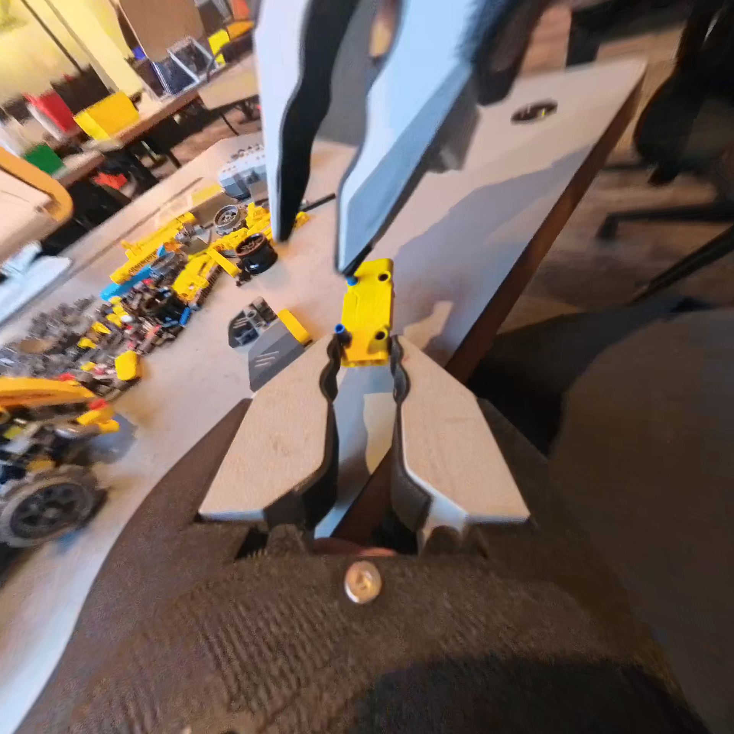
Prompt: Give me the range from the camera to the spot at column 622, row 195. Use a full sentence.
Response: From where the picture was taken, the spot at column 622, row 195 is about 1106 mm away.

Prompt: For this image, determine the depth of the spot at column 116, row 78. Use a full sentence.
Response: The distance from the camera to the spot at column 116, row 78 comes out to 4673 mm.

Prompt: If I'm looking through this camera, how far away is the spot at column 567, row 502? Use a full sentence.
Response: The range from the camera to the spot at column 567, row 502 is 66 mm.

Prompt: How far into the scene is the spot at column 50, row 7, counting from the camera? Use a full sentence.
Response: Relative to the camera, the spot at column 50, row 7 sits at a depth of 4073 mm.

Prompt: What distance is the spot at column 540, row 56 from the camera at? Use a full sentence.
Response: Seen from the camera, the spot at column 540, row 56 lies at a depth of 1763 mm.

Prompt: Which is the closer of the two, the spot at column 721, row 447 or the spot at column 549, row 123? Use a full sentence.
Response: In the depth comparison of the spot at column 721, row 447 and the spot at column 549, row 123, the closer one is the spot at column 721, row 447.

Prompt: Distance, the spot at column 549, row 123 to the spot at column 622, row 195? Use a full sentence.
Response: As the crow flies, the spot at column 549, row 123 to the spot at column 622, row 195 is 1234 mm.

